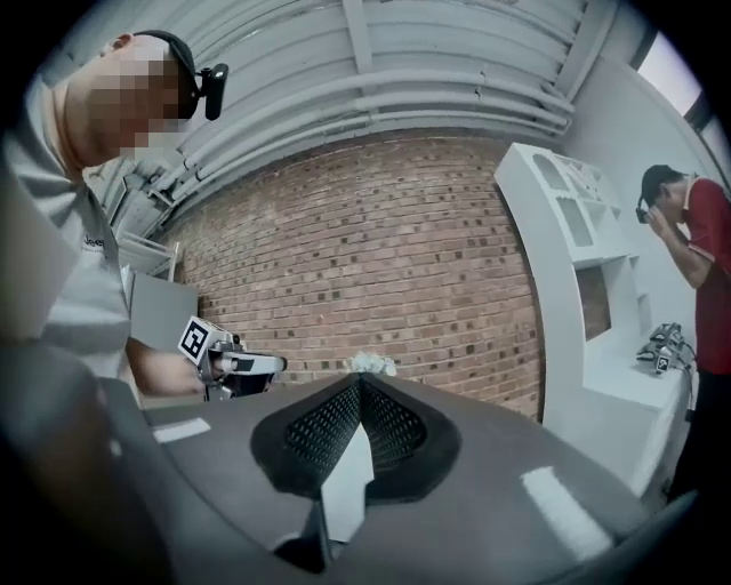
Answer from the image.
Between pixel (515, 330) and pixel (306, 419), the one closer to the camera is pixel (306, 419).
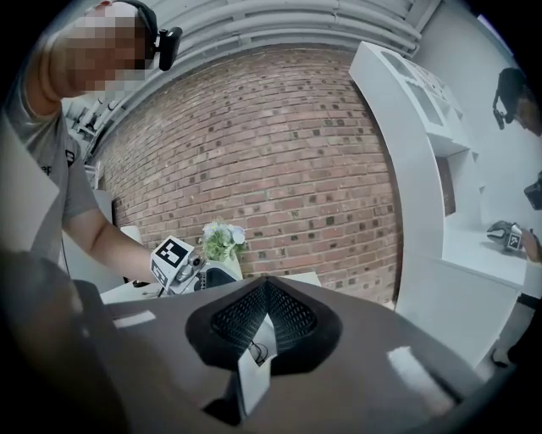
Between pixel (315, 303) and pixel (214, 180), the one closer to the camera is pixel (315, 303).
